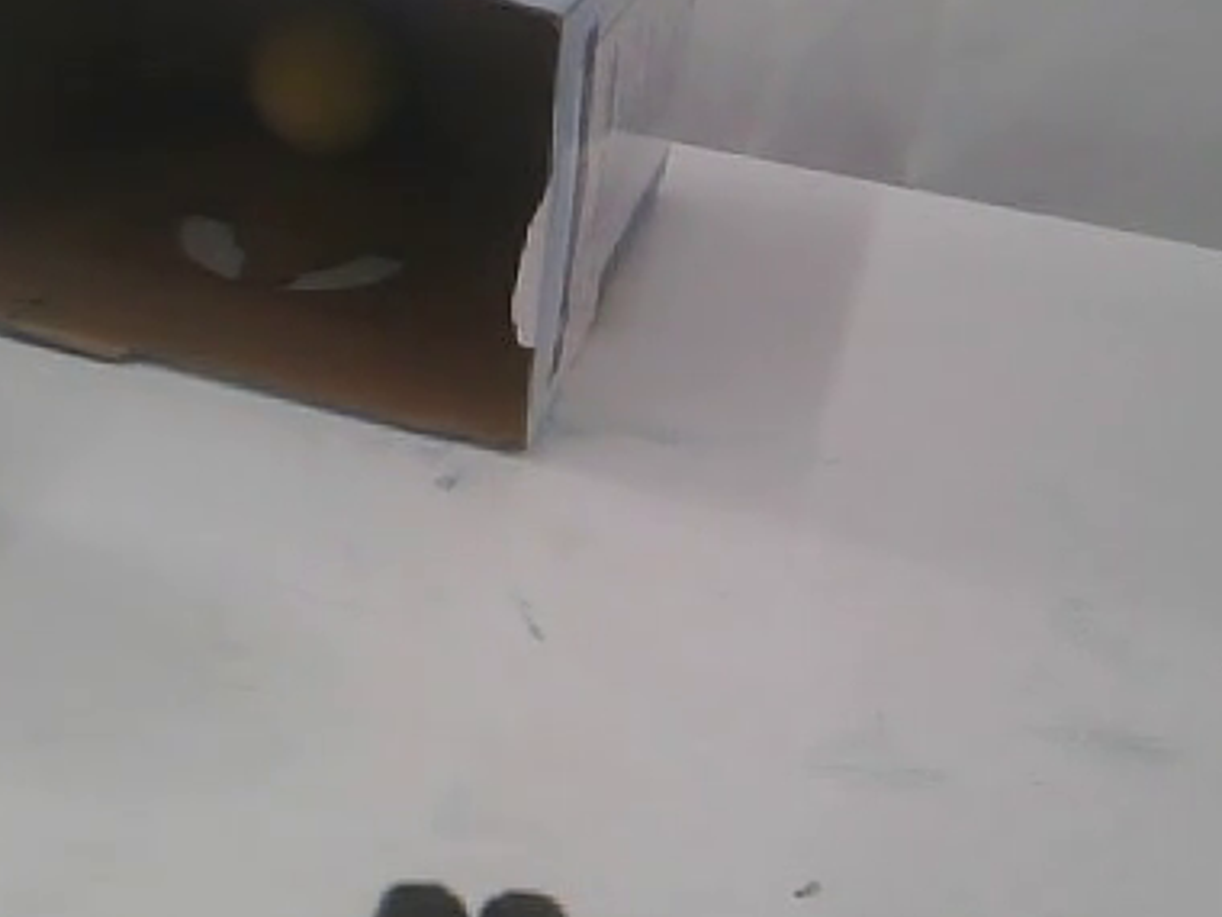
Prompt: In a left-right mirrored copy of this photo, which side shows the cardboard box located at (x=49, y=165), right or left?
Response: right

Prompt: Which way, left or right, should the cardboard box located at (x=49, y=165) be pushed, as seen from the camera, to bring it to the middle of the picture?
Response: right

